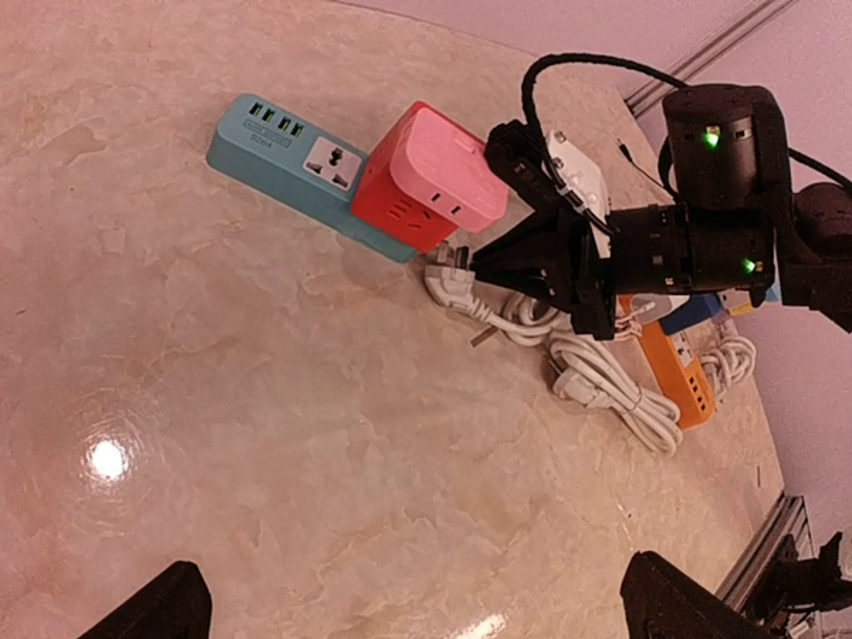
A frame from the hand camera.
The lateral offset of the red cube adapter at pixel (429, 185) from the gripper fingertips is 10 mm right.
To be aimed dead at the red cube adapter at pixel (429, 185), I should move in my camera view up.
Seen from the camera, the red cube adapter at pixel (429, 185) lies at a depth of 240 mm.
